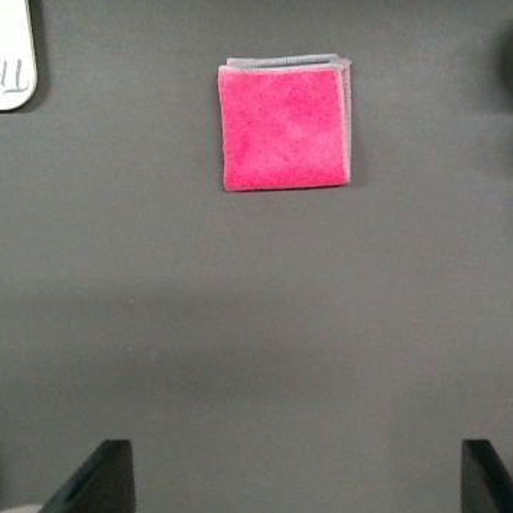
<question>lateral delta fingertips to the pink cloth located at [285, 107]</question>
<answer>Left 0.021 meters.</answer>
<question>Does the robot need to move its hand up or down, as its camera sees things, to point at the pink cloth?</question>
<answer>Up.</answer>
<question>Moving forward 0.83 meters along where it's aimed, does the hand stay short of the pink cloth?</question>
<answer>Nope.</answer>
